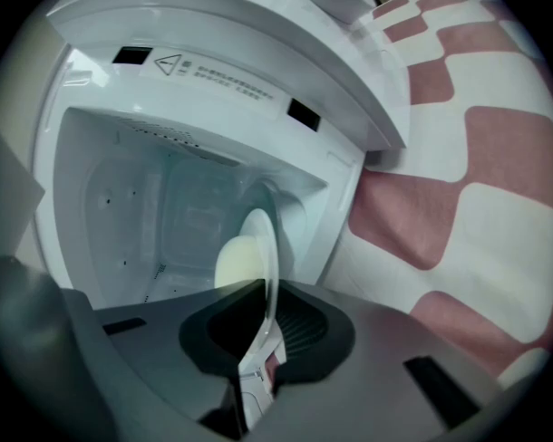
Q1. Order point column 189, row 288 and point column 310, row 235 by distance to the camera: which is closest?
(a) point column 310, row 235
(b) point column 189, row 288
A1. a

Q2. From where this photo was taken, how far away is point column 375, row 138?
(a) 0.6 inches
(b) 1.4 inches
(c) 0.3 inches
(d) 2.9 inches
A2. d

Q3. Point column 214, row 233 — depth?
(a) 58.0 inches
(b) 26.8 inches
(c) 12.4 inches
A3. c

Q4. Could you check if point column 373, row 184 is closer to the camera than 3 inches?
(a) Yes
(b) No
A4. b

Q5. Please tell me the depth of point column 306, row 185 as seen from the camera.
(a) 4.1 inches
(b) 2.3 inches
A5. a

Q6. Roughly how far is point column 375, row 138 from point column 189, row 288 in the actual scene?
(a) 8.7 inches
(b) 30.0 inches
(c) 16.2 inches
A6. c

